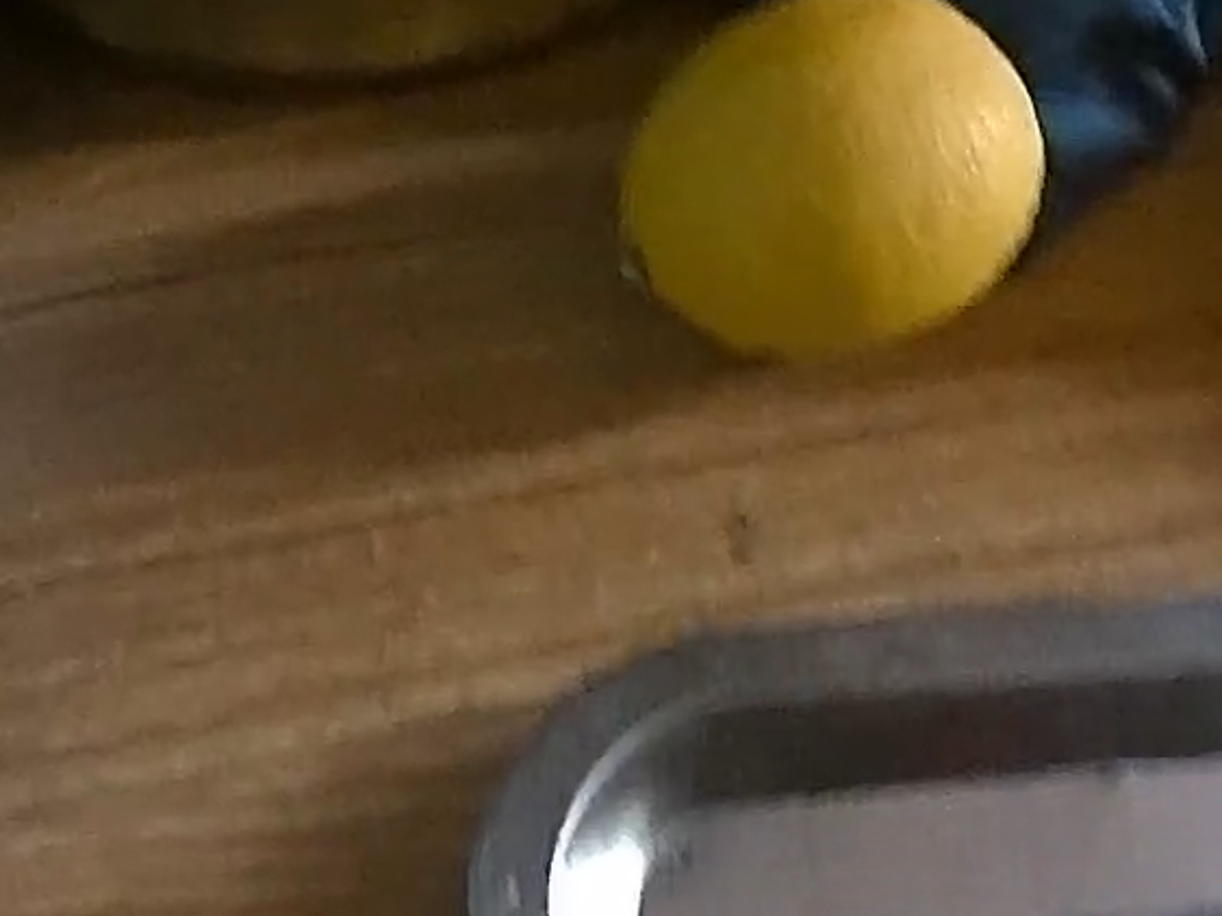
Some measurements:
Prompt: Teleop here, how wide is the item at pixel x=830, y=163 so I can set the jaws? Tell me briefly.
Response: Around 6.3 cm, I'd say.

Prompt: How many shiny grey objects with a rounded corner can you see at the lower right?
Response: There is one.

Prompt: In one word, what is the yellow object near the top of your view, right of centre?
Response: Lemon

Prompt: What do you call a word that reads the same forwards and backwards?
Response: A word like that is called a palindrome.

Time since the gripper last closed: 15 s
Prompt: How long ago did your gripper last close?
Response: 15 seconds ago

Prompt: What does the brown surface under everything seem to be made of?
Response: Wood

